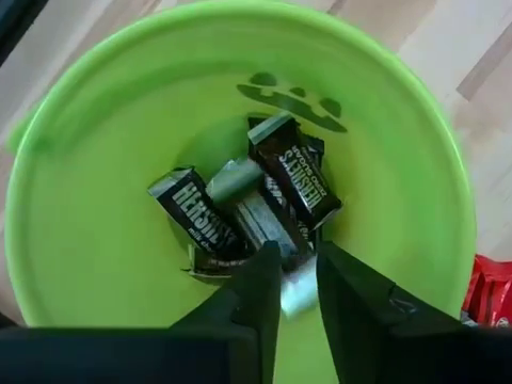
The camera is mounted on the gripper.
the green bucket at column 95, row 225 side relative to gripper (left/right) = Left.
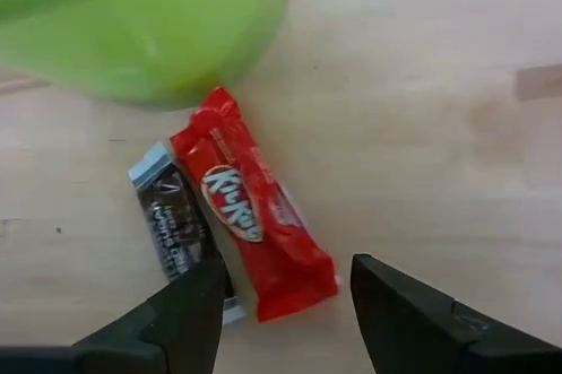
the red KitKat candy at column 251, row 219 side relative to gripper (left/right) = Left.
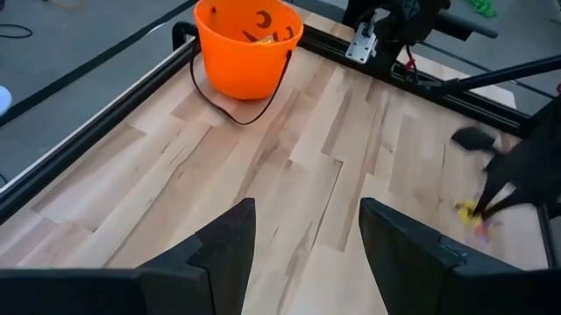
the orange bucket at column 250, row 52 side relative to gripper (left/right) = Left.
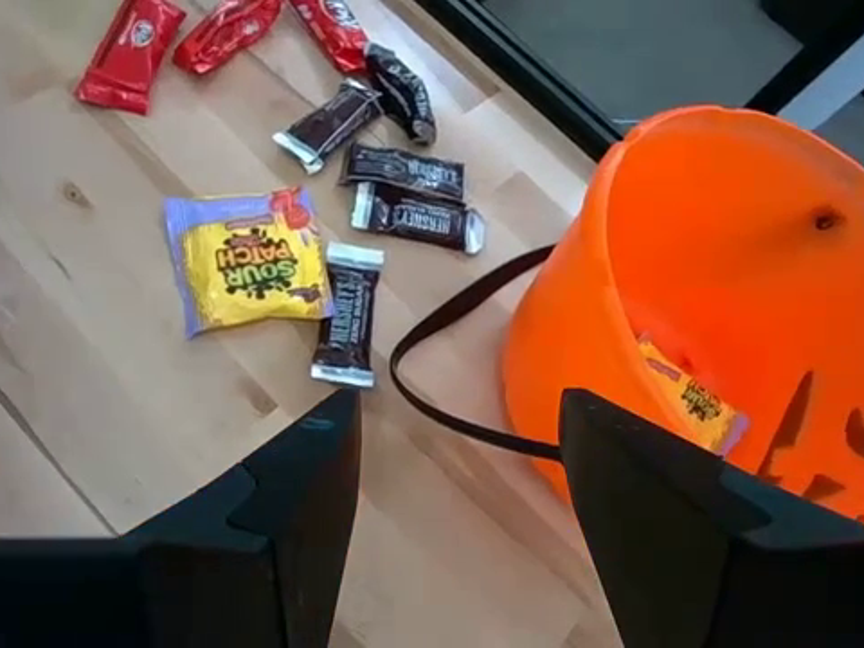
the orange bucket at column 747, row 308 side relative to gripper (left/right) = Right.
